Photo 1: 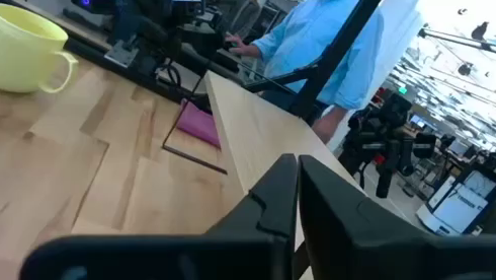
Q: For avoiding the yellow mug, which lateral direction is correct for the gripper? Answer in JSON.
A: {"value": "right"}
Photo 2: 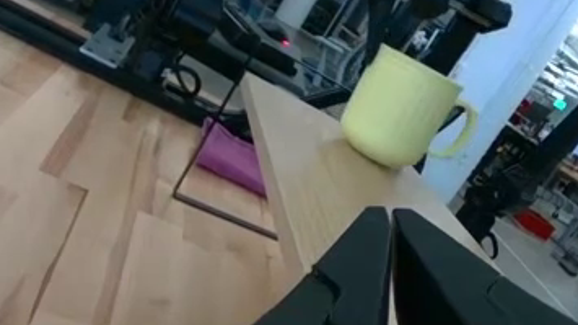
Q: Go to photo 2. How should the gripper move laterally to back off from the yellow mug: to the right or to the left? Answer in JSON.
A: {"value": "left"}
